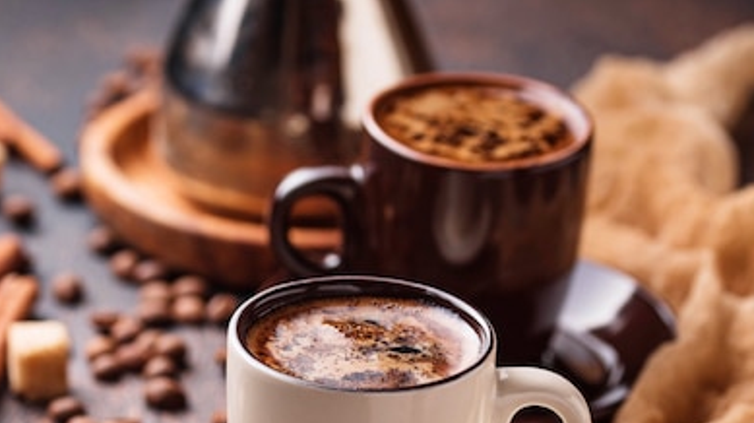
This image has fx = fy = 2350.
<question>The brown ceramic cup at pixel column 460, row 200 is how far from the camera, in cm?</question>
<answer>68.0 centimeters</answer>
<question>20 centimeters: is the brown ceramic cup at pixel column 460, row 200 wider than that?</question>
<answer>no</answer>
